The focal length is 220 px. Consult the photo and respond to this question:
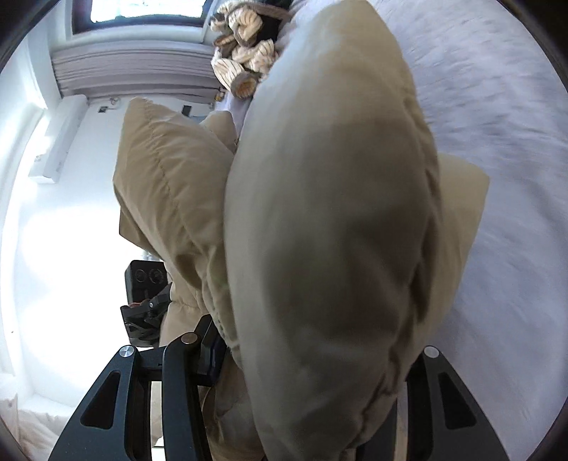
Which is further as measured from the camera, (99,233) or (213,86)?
(213,86)

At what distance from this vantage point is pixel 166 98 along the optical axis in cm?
166.2

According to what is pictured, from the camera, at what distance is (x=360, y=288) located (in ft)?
0.163

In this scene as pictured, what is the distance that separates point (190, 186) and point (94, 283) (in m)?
1.896

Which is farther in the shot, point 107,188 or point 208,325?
point 107,188

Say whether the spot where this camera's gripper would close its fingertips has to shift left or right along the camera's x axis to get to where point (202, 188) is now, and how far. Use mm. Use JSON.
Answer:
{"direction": "left", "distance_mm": 35}

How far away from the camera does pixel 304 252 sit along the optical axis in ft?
0.175

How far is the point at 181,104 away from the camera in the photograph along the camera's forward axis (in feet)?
5.762

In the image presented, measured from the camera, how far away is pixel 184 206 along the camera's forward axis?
0.277 ft

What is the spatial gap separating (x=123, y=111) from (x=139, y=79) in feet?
1.158

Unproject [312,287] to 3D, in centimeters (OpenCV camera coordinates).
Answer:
(0.7, 1.0, 5.3)

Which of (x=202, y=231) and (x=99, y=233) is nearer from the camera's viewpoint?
(x=202, y=231)

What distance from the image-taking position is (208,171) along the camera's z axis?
0.091 meters

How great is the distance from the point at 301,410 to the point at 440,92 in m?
0.175

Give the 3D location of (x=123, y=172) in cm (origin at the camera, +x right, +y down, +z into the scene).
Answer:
(-8.2, -3.8, 8.9)

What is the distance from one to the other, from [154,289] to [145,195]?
0.655ft

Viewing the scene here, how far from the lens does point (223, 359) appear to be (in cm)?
8.1

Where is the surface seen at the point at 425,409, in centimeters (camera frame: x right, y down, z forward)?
(4.4, 5.1, 4.4)

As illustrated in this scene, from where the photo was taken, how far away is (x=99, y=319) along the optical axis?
123.5 centimetres

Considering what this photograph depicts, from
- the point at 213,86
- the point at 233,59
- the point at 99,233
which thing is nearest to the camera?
the point at 233,59

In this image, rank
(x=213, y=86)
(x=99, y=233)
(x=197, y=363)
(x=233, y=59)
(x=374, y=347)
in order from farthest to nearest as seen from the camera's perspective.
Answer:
(x=213, y=86), (x=99, y=233), (x=233, y=59), (x=197, y=363), (x=374, y=347)

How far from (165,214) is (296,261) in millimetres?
66

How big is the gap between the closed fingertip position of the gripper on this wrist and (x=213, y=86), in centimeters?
233.1

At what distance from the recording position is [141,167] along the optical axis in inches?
3.42

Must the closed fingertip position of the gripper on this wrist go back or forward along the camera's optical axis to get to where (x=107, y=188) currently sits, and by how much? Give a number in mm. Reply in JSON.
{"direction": "forward", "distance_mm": 1275}

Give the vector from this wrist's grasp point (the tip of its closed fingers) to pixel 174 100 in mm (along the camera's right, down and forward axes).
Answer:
(-1096, -1500, 1581)

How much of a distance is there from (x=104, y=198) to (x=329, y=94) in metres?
2.045
